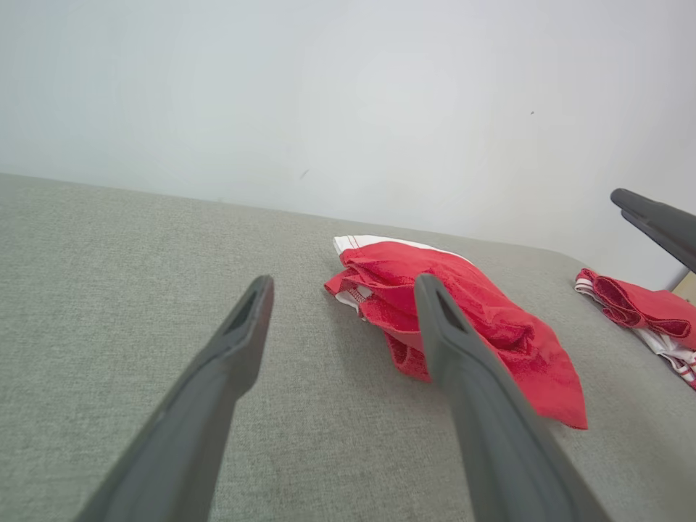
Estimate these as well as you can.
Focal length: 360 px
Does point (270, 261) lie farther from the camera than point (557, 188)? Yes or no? no
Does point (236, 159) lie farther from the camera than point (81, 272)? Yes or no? yes
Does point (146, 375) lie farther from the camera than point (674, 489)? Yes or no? no
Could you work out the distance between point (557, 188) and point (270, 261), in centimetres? 62.9 cm
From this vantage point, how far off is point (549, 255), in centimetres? 56.3 cm
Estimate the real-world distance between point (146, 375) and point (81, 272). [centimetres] 9.3 cm
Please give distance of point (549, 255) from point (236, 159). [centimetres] 49.8 cm
